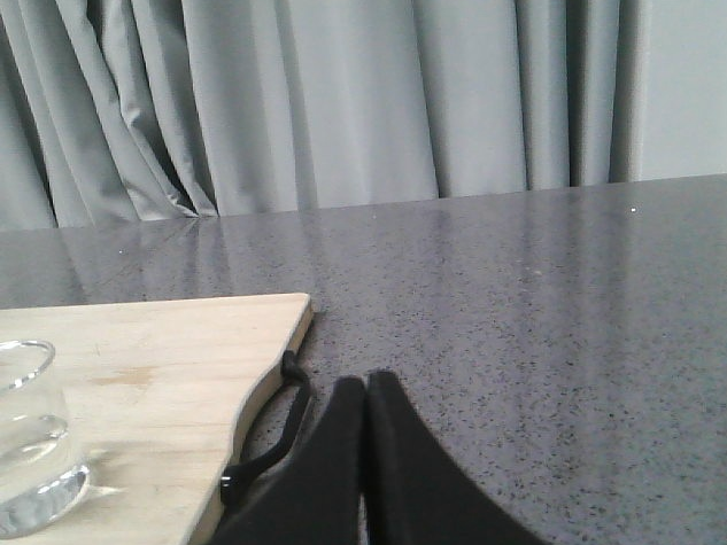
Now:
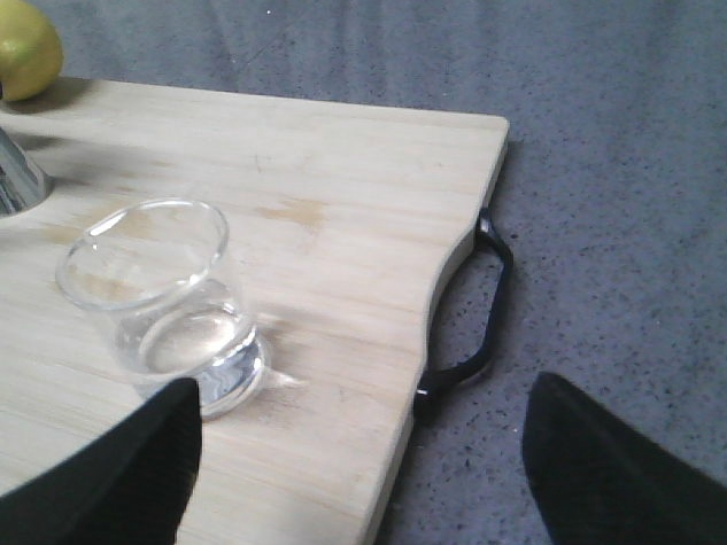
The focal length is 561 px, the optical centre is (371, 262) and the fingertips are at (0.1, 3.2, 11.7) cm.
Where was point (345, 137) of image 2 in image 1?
[177, 321]
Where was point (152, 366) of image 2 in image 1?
out of view
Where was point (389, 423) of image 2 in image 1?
[196, 500]
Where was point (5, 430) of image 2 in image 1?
out of view
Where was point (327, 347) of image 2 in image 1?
[147, 461]
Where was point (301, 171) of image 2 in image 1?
[136, 349]
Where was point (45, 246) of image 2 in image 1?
out of view
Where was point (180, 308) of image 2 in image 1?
[13, 441]
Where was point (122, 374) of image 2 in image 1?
out of view
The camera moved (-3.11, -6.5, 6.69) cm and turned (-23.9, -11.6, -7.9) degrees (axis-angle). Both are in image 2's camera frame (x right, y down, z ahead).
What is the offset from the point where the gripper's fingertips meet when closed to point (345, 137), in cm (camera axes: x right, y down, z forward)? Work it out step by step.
Same point in image 1: (177, 321)
Lens distortion: small
Without the rotation = (177, 321) rotated by (23.9, 11.6, 7.9) degrees = (302, 64)
Disparity in y = 64 - 137 = -73 px
Pixels from centre = 64 - 262 = -198 px
Depth = (focal length · move down - pixels from centre · move ahead) / disparity = (561 · (-6.5) - (-198) · 6.69) / (-73) = (-3646.5 - (-1324.62)) / (-73) = -2321.88 / (-73) = 31.8 cm
Right of the camera = (x - centre x) · depth / focal length = (345 - 371) · 31.8 / 561 = -1.5 cm
Down from the camera = (y - centre y) · depth / focal length = (137 - 262) · 31.8 / 561 = -7.1 cm
From the fingertips = (right, down, depth) - fingertips = (-1.5, -7.1, 31.8) - (0.1, 3.2, 11.7) = (-1.6, -10.3, 20.1) cm
Between the fingers? no
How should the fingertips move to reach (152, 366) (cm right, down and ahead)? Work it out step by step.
Same point in image 1: out of view, so can't triangulate
Depth by eye ≈ 18.7 cm
Right of the camera = (x - centre x) · depth / focal length = (152 - 371) · 18.7 / 561 = -7.3 cm
Down from the camera = (y - centre y) · depth / focal length = (366 - 262) · 18.7 / 561 = 3.5 cm
From the fingertips = (right, down, depth) - fingertips = (-7.3, 3.5, 18.7) - (0.1, 3.2, 11.7) = (-7.4, 0.3, 7.0) cm
Between the fingers? no
